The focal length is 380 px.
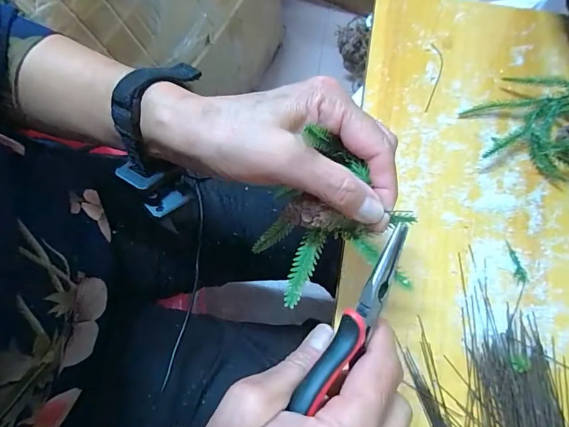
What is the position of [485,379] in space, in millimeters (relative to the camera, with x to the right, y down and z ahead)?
(156, 129, 293)

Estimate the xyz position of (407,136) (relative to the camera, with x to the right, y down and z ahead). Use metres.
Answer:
(0.115, -0.073, 0.354)

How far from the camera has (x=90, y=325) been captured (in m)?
0.33

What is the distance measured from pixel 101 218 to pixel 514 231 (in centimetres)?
39.6

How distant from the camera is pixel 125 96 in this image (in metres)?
0.22

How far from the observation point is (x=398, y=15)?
397mm

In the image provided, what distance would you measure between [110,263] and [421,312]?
12.08 inches

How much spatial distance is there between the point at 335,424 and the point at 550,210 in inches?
11.55

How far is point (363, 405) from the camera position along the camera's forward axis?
159mm

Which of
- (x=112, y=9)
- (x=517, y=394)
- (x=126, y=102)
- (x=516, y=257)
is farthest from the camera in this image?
(x=112, y=9)

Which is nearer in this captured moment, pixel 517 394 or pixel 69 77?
pixel 69 77

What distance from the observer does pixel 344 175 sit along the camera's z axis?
0.19 m

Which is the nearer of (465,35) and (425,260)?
(425,260)

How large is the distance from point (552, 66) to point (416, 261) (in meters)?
0.26

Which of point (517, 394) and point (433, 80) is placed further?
point (433, 80)

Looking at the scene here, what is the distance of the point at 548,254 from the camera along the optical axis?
32.4 centimetres

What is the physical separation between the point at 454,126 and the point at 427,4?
14.2cm

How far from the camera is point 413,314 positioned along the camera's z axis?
30.7cm

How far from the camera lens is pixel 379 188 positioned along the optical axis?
0.20 m

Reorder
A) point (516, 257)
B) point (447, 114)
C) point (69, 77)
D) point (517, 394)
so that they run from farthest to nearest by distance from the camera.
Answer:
point (447, 114) > point (516, 257) > point (517, 394) > point (69, 77)

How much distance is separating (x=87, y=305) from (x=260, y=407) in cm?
23.7

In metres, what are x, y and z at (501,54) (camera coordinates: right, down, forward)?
(0.219, -0.161, 0.383)

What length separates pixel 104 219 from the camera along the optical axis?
1.286ft
